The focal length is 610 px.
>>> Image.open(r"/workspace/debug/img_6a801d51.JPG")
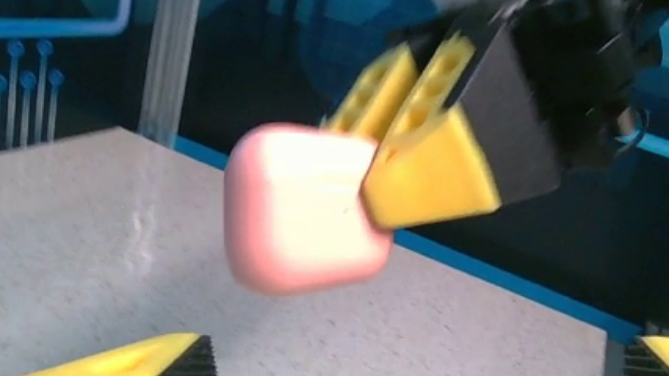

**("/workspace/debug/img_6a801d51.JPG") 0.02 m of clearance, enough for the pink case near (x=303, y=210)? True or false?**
false

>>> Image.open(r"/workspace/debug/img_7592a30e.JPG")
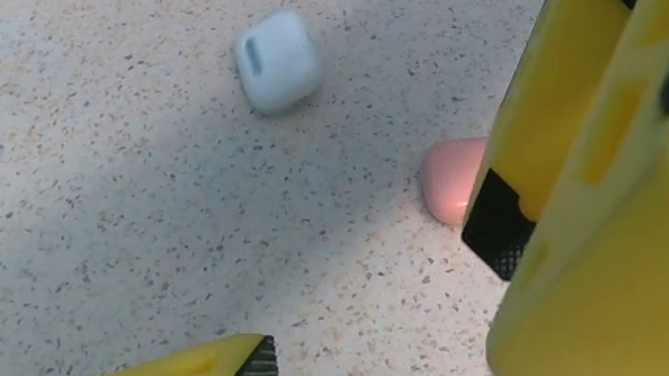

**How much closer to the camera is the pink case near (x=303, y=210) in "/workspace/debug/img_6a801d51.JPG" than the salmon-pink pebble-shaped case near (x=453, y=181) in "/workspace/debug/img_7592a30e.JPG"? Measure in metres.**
0.131 m

